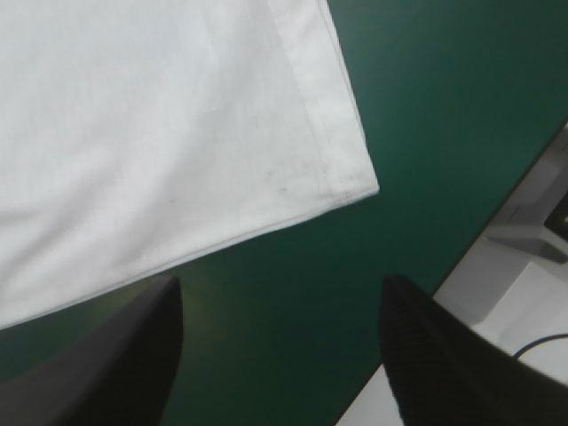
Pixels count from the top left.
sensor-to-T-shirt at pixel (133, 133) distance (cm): 19.5
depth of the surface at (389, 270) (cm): 22.2
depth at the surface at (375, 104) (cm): 20.3
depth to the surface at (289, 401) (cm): 23.2
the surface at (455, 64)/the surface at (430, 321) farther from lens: surface at (455, 64)
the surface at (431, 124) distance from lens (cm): 20.8
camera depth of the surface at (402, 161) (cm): 21.0
